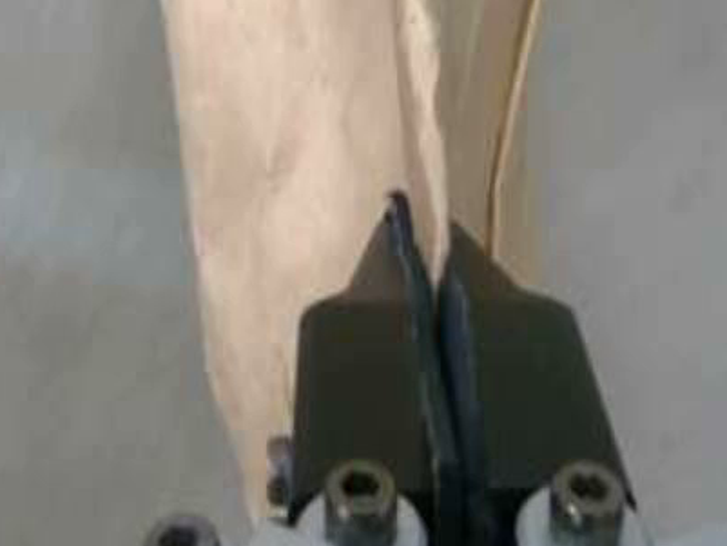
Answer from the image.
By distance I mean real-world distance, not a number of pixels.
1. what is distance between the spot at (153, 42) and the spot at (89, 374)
about 14.7 centimeters
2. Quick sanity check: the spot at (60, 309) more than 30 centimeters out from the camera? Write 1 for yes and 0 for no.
1
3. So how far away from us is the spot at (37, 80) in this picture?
about 46.1 centimeters
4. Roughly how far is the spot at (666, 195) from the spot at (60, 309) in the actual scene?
about 31.7 centimeters
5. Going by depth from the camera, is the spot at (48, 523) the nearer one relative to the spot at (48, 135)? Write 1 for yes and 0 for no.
1
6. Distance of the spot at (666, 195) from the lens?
about 48.3 centimeters
